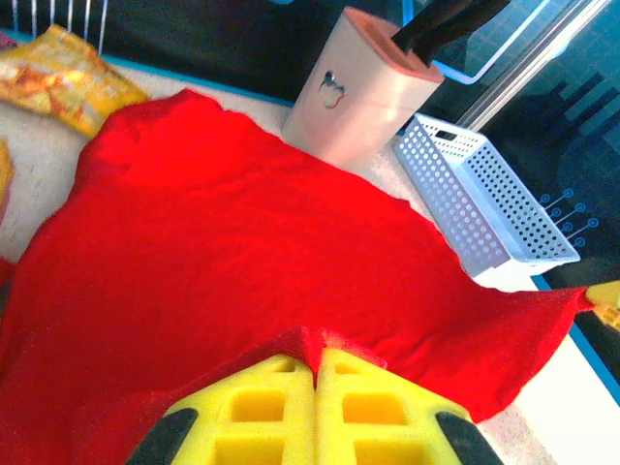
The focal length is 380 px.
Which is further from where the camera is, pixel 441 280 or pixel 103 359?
pixel 441 280

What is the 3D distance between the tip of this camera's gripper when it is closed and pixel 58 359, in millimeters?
245

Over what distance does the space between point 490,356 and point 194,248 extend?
330 mm

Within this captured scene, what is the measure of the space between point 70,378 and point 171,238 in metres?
0.15

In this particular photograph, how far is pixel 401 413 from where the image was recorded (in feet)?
0.22

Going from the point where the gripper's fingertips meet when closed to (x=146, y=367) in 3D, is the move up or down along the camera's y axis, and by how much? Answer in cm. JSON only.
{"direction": "down", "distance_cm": 7.0}

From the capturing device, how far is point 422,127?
695 mm

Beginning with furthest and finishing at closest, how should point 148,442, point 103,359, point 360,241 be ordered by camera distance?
point 360,241 → point 103,359 → point 148,442

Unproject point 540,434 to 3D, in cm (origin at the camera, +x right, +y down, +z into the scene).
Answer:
(29.8, 26.2, 48.3)

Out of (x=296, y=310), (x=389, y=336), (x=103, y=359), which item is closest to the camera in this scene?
(x=103, y=359)

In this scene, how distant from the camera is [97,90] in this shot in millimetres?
423

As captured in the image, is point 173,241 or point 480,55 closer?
point 173,241

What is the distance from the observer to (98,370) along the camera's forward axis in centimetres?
26.8

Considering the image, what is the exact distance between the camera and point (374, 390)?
7.0 centimetres

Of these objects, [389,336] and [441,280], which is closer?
[389,336]

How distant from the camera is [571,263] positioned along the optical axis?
743mm

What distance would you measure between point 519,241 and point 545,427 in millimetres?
402

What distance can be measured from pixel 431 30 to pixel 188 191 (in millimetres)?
360

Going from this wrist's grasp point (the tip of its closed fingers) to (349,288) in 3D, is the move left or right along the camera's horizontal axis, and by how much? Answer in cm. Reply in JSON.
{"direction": "right", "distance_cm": 4.7}

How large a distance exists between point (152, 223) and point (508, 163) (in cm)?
78.6

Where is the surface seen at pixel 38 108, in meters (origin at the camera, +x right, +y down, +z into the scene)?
(-0.278, -0.127, 0.381)

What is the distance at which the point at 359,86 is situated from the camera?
469 mm

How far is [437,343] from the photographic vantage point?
43.5cm

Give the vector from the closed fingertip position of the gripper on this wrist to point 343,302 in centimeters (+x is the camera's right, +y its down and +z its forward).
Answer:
(3.8, 4.9, 34.9)

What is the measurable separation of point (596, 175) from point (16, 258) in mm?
895

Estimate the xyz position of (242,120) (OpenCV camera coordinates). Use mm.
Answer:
(-93, -153, 519)

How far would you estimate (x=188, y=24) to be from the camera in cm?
53.3
